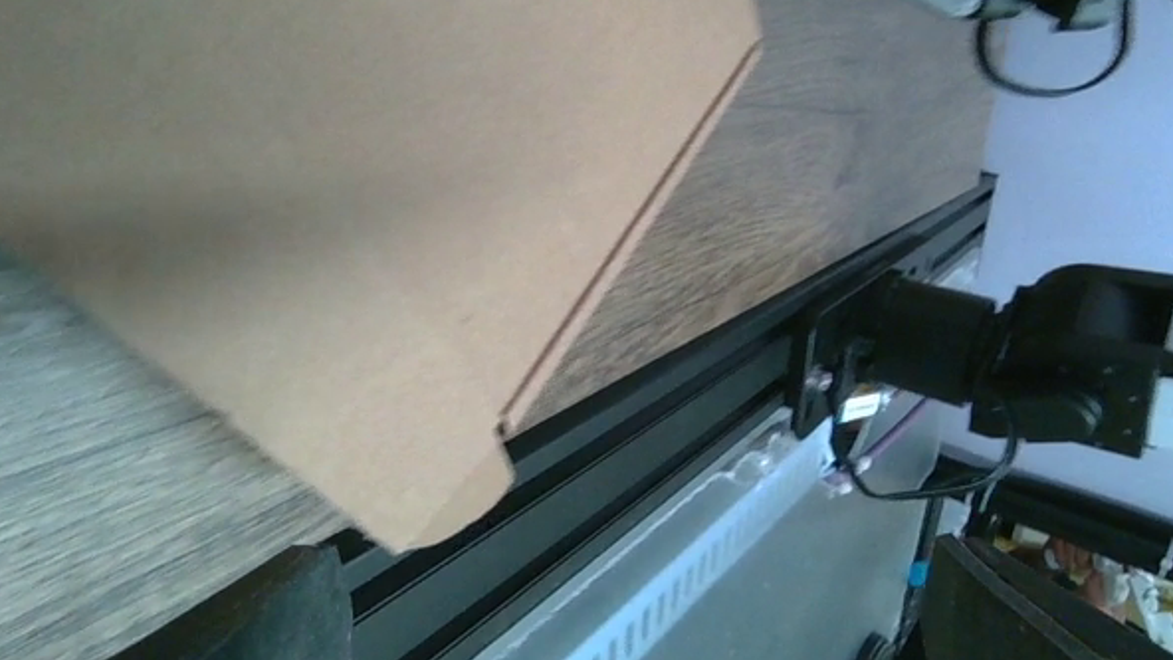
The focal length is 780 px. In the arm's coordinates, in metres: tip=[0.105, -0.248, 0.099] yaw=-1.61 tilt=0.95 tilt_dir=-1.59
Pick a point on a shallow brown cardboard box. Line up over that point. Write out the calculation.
Shallow brown cardboard box: pixel (353, 96)
Where the gripper would land: (298, 407)
Gap right in the picture ≈ 0.020 m
Gap up in the picture ≈ 0.050 m
Picture right, in the arm's axes = (cos(yaw), sin(yaw)) = (cos(-1.61), sin(-1.61)) = (-0.039, -0.999)
Picture up, in the arm's axes = (-sin(yaw), cos(yaw)) = (0.999, -0.039)
Move = gap right · picture right + gap up · picture up = 0.020 · (-0.039, -0.999) + 0.050 · (0.999, -0.039) = (0.049, -0.022) m
Target = tip + move = (0.105, -0.248) + (0.049, -0.022) = (0.154, -0.270) m
Distance to move = √(0.049² + (-0.022)²) = 0.054 m
Lined up to begin with (within 0.02 m)? 0.054 ≥ 0.02, so no
